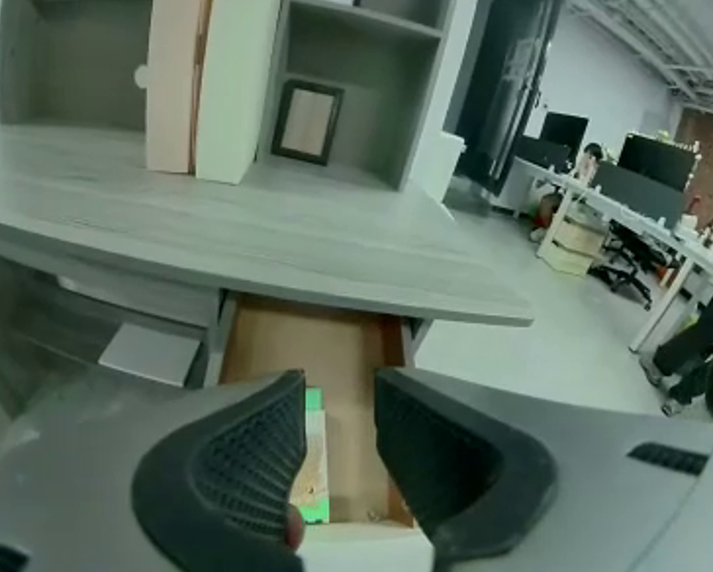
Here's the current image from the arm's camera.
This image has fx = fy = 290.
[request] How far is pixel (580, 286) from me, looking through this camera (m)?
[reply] 2.329m
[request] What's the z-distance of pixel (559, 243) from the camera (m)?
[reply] 2.472m
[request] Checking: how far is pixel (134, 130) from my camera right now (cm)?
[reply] 46.2cm
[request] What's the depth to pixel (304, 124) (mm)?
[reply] 504mm
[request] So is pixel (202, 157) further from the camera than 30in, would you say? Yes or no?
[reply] no
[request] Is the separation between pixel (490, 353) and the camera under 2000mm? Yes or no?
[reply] yes
